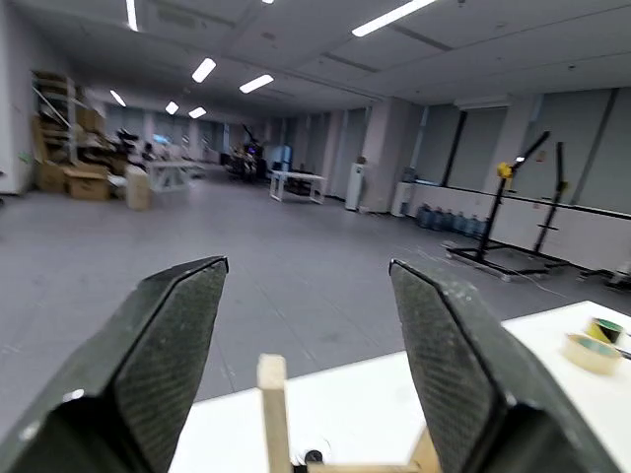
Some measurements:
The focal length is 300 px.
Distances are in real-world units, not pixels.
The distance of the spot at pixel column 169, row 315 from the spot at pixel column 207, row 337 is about 23 millimetres.
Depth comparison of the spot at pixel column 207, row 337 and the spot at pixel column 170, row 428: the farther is the spot at pixel column 207, row 337.
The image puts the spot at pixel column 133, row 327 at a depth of 59 millimetres.
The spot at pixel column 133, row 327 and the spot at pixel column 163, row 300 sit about 8 millimetres from each other.
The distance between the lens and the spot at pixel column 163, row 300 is 66 millimetres.
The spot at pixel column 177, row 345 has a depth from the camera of 69 millimetres.
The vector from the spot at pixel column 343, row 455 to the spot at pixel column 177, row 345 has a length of 467 millimetres.
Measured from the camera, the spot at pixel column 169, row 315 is 65 millimetres away.
